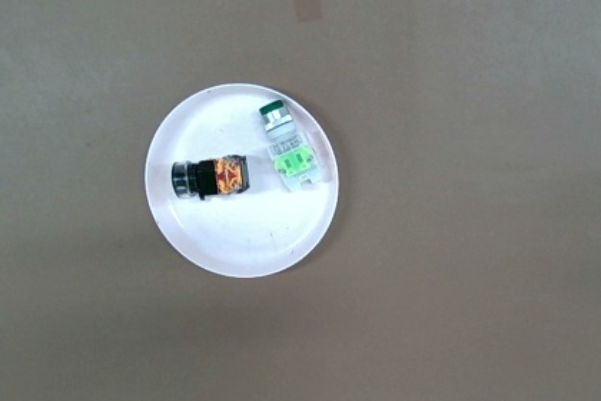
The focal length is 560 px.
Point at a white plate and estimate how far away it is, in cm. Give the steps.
Pixel: (255, 232)
Endpoints: (154, 136), (329, 224)
Size in the image = sqrt((329 - 154)^2 + (224 - 136)^2) = 196 px
True size: about 18.7 cm
Depth = focal length * true size / size in the image = 560 * 18.7 / 196 = 53.4 cm
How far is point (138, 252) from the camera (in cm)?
56.1
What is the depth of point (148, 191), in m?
0.53
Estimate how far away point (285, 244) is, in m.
0.55
